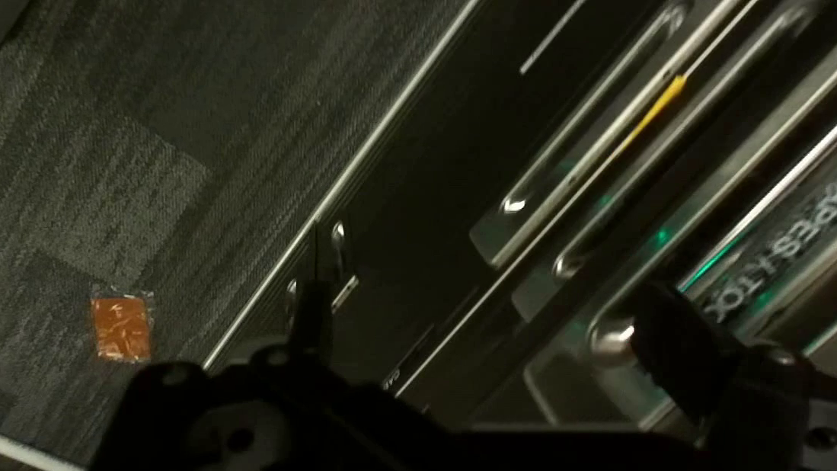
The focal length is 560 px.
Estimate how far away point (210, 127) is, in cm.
96.3
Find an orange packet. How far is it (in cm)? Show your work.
Pixel: (121, 328)
Endpoints: (94, 332), (150, 328)
Size in pixels = √((150 - 94)² + (332 - 328)²) = 56 px
Physical size ≈ 10.6 cm
Distance from the camera = focal length × physical size / size in pixels = 560 × 10.6 / 56 = 106.0 cm
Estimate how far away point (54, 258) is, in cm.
102.4
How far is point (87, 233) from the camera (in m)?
1.012
